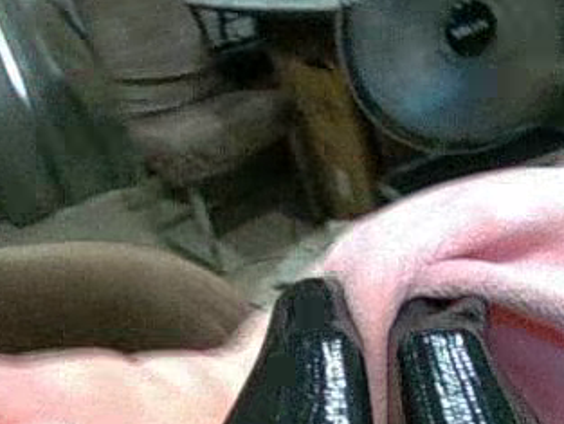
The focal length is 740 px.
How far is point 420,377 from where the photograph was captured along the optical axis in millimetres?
72

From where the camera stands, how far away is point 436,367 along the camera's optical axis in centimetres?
7.2

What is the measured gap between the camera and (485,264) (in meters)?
0.100

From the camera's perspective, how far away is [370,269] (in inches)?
3.68

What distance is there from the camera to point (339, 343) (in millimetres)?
76

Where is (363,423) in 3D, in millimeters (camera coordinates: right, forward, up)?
(8, 68, -20)

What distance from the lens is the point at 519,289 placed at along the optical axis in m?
0.099

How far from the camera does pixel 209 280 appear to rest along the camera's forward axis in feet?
2.769

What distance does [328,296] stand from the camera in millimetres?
84

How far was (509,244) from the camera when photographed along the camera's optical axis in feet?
0.341

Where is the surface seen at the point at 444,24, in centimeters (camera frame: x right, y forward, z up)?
(27.7, 127.1, 31.9)
